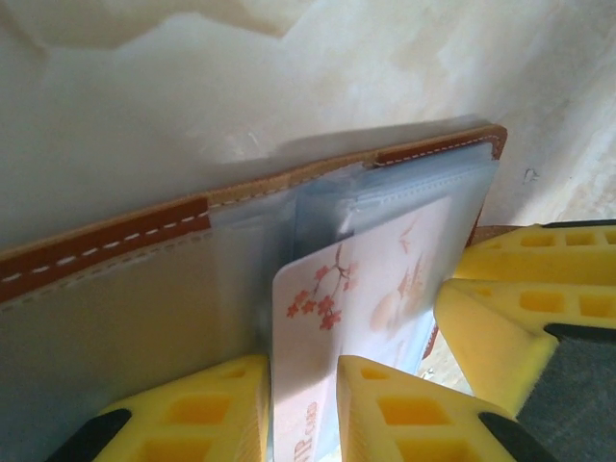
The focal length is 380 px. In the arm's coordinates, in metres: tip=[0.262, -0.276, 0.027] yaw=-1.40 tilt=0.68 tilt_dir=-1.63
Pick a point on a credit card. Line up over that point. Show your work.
Credit card: at (359, 274)
Spot straight below the gripper: (304, 372)
Offset right in the image: about 0.014 m
Offset up in the image: about 0.026 m
Image right, in the arm's axes = (cos(yaw), sin(yaw)) = (cos(-1.40), sin(-1.40)) = (0.170, -0.985)
Image up, in the arm's axes = (-sin(yaw), cos(yaw)) = (0.985, 0.170)
Move = offset right * image right + offset up * image up = 0.014 * (0.170, -0.985) + 0.026 * (0.985, 0.170) = (0.028, -0.009) m
Goal = tip + move = (0.262, -0.276) + (0.028, -0.009) = (0.290, -0.285) m
Length of the move = sqrt(0.028^2 + (-0.009)^2) = 0.029 m
Lined up before the move (within 0.02 m)? 0.029 >= 0.02, so no
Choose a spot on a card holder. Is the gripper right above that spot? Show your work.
Card holder: at (107, 239)
Spot straight below the gripper: (304, 372)
Offset right in the image: about -0.030 m
Offset up in the image: about 0.047 m
Image right, in the arm's axes = (cos(yaw), sin(yaw)) = (cos(-1.40), sin(-1.40)) = (0.170, -0.985)
Image up, in the arm's axes = (-sin(yaw), cos(yaw)) = (0.985, 0.170)
Move = offset right * image right + offset up * image up = -0.030 * (0.170, -0.985) + 0.047 * (0.985, 0.170) = (0.041, 0.038) m
Goal = tip + move = (0.262, -0.276) + (0.041, 0.038) = (0.303, -0.238) m
Length of the move = sqrt(0.041^2 + 0.038^2) = 0.056 m
Lined up (within 0.02 m)? 0.056 >= 0.02, so no
